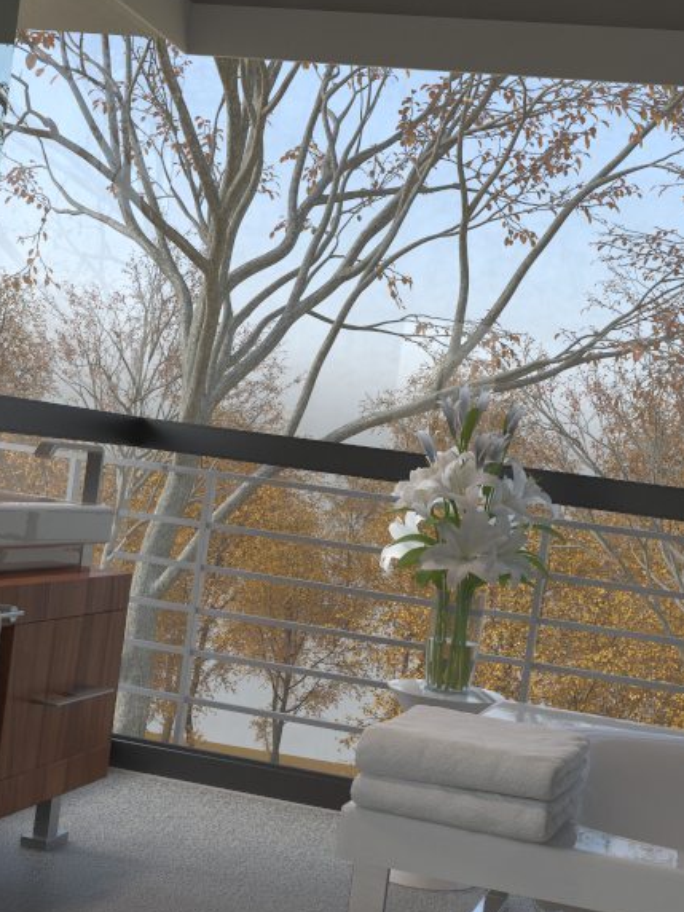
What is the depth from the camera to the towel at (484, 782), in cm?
227.1
